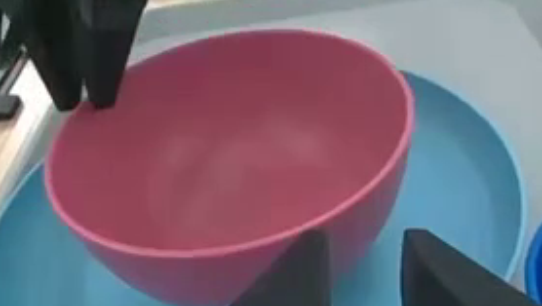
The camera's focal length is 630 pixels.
Question: From the camera's point of view, which is nearer: the spot at pixel 41,225 or the spot at pixel 396,281?
Answer: The spot at pixel 396,281

Question: How far from the camera would you say the spot at pixel 86,305 is? (Unit: centimeters)
Answer: 29.6 centimeters

Question: Depth of the spot at pixel 373,100 from the viewer? (Unit: centimeters)
Answer: 27.8 centimeters

